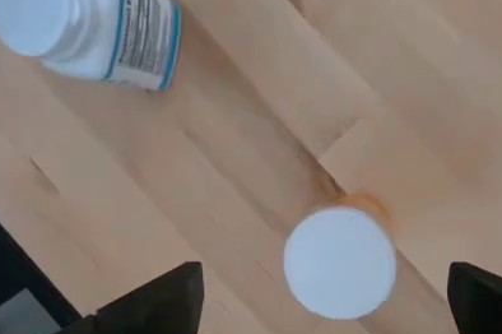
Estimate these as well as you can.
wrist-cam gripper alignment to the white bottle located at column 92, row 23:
left 9 cm and up 7 cm
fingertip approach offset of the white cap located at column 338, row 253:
5 cm
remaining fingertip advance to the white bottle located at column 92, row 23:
9 cm
